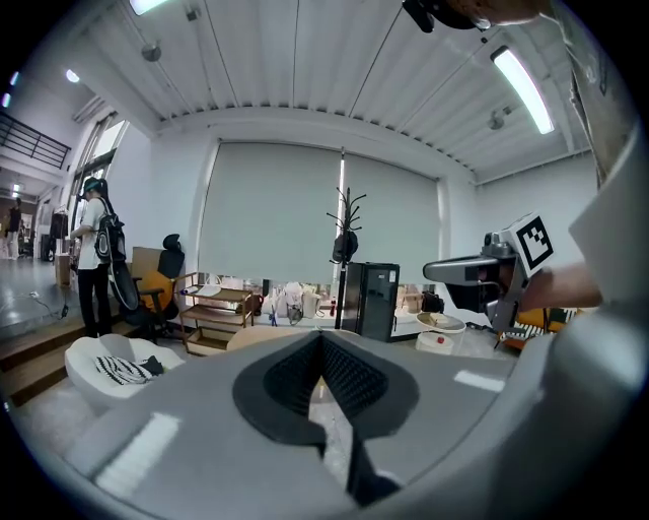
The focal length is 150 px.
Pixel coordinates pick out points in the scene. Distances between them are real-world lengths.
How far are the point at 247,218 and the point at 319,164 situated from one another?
1211mm

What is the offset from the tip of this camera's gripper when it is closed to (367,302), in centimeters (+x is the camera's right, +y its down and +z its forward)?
(41.4, 36.7, 125.0)

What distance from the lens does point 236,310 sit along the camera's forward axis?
4.854 feet

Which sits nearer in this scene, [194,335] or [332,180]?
[194,335]

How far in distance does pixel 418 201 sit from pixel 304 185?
1809mm

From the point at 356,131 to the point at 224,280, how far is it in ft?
9.420

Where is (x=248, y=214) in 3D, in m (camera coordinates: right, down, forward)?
(-0.919, -0.530, 1.786)

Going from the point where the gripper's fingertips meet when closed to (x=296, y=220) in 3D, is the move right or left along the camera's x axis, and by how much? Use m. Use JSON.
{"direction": "left", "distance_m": 0.328}

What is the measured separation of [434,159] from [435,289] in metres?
2.169

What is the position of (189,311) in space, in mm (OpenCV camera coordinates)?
(-1341, 549, 1213)

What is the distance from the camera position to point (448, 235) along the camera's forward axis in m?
2.089

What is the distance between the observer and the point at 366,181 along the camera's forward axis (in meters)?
2.017

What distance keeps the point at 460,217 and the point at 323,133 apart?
8.512 feet

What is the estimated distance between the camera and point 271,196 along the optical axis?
5.990 feet

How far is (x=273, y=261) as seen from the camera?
6.034ft

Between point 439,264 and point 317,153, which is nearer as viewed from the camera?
point 439,264

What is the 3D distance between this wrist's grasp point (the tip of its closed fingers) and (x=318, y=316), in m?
1.774

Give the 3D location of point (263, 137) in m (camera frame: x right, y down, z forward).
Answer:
(-0.817, -1.657, 1.736)

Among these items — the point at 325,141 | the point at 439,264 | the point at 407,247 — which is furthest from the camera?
the point at 407,247

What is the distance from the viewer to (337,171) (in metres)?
1.958

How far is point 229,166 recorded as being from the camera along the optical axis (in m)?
1.729

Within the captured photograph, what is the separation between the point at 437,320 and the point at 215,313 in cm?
244.8

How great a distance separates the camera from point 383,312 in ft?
4.575

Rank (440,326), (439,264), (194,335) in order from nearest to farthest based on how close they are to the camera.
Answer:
(439,264)
(194,335)
(440,326)

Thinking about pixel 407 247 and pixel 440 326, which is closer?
pixel 440 326

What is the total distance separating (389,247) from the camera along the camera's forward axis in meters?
2.072

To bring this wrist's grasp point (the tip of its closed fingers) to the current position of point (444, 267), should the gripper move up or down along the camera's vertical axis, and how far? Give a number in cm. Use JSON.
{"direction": "up", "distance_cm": 3.9}
